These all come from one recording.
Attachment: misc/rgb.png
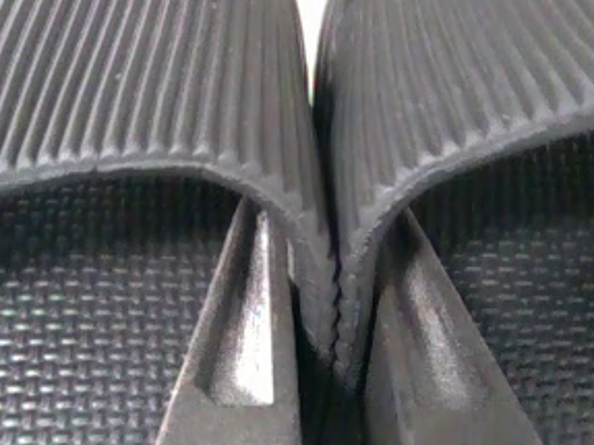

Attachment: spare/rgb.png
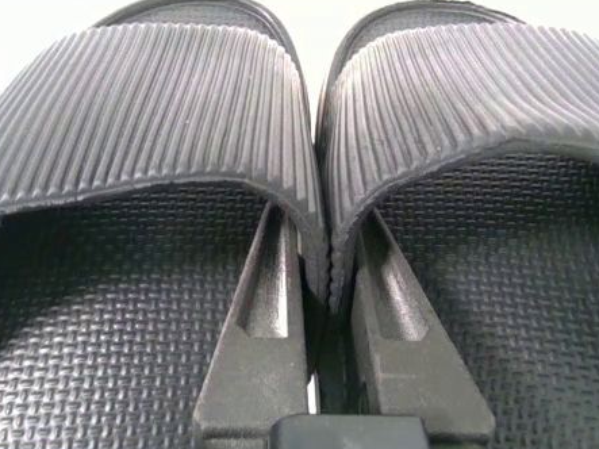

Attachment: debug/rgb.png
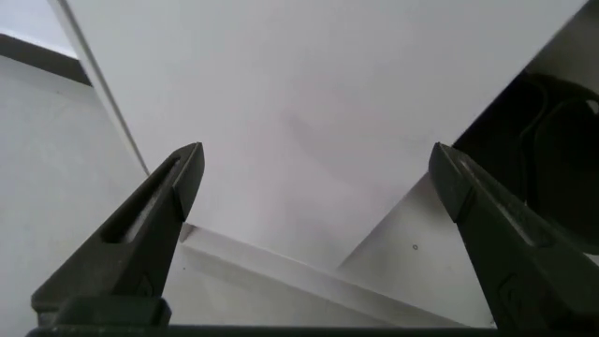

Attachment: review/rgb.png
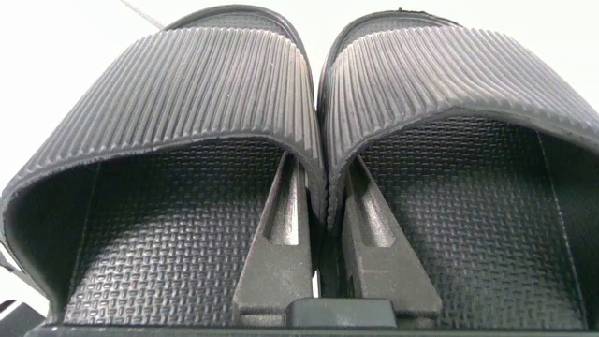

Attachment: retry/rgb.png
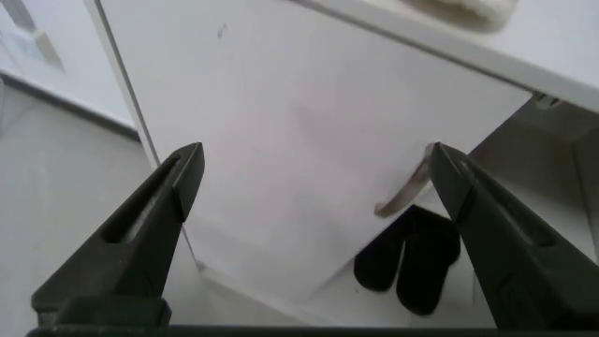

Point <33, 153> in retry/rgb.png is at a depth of 98.0 centimetres.
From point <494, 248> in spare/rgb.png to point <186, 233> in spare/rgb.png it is 8.7 centimetres.
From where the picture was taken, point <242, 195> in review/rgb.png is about 11.0 centimetres away.
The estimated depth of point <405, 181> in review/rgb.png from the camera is 11.1 centimetres.
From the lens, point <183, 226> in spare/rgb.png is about 12.5 centimetres away.
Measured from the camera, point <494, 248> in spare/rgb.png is 12.5 centimetres away.
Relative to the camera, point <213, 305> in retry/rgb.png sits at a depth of 81.1 centimetres.
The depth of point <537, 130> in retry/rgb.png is 49.4 centimetres.
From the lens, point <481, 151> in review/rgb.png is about 11.9 centimetres away.
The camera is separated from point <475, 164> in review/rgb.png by 11.9 centimetres.
